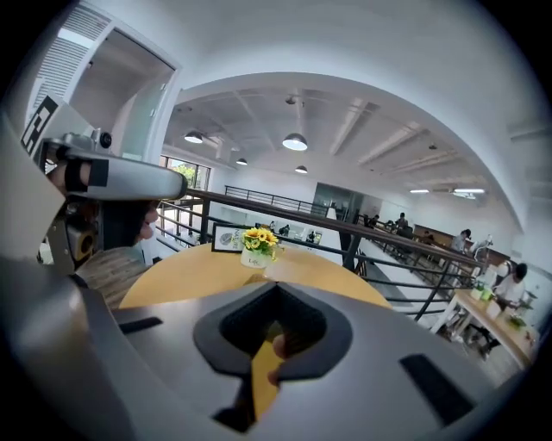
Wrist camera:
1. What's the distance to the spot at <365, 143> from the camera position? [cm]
Around 343.8cm.
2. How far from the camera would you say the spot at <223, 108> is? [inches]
Close to 110.7in.
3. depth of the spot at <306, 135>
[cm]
Roughly 404.5cm from the viewpoint.
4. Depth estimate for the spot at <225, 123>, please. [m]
About 3.572m from the camera.
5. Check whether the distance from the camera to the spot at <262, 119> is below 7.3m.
Yes.
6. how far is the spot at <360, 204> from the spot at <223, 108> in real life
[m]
Straight line: 6.390m.
